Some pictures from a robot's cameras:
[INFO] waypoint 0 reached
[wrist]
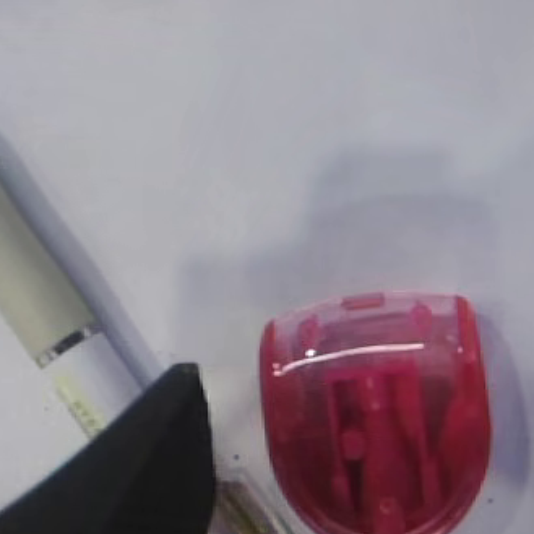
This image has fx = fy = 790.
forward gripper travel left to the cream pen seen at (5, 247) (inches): 1
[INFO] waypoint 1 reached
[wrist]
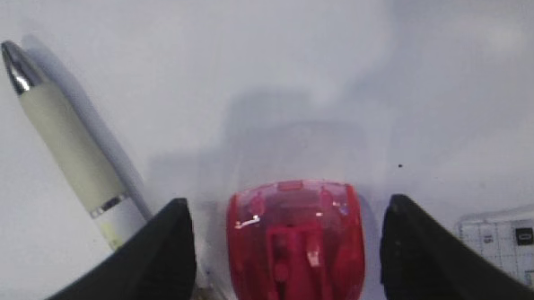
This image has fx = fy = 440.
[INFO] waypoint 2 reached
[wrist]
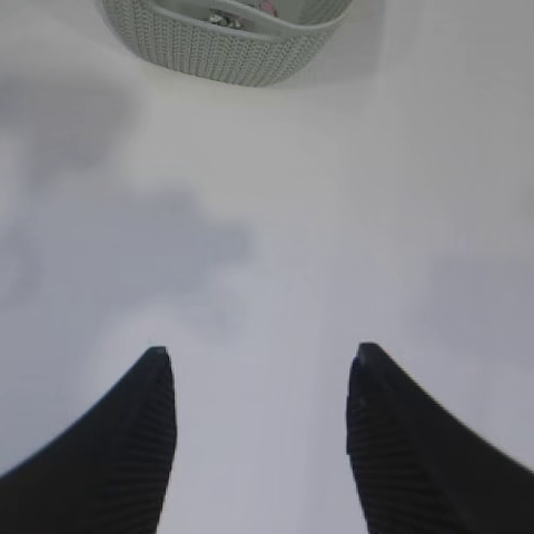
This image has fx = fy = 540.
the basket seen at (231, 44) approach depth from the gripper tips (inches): 9
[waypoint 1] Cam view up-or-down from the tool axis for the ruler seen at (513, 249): down
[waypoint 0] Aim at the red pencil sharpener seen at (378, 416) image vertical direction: down
